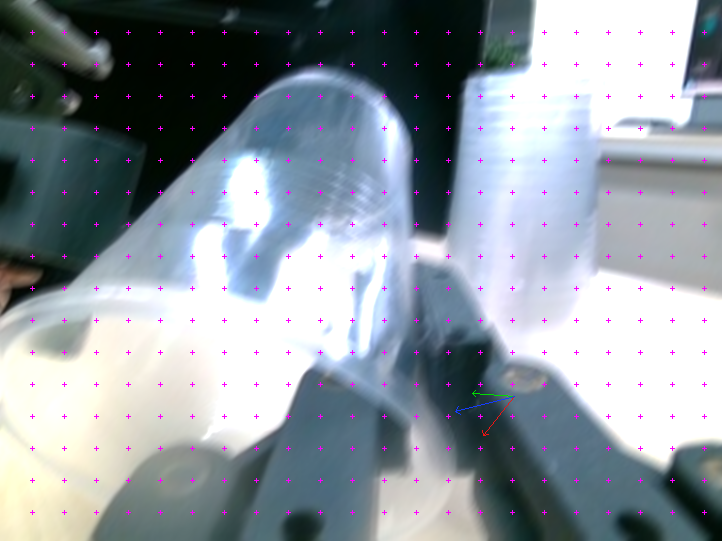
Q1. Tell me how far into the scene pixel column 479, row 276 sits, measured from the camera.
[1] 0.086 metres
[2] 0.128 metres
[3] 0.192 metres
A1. [3]

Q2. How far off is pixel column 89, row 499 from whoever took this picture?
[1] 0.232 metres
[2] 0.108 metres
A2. [1]

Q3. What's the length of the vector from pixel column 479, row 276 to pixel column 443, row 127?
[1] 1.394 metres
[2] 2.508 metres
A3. [1]

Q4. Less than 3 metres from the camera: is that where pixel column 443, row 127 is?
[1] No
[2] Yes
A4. [2]

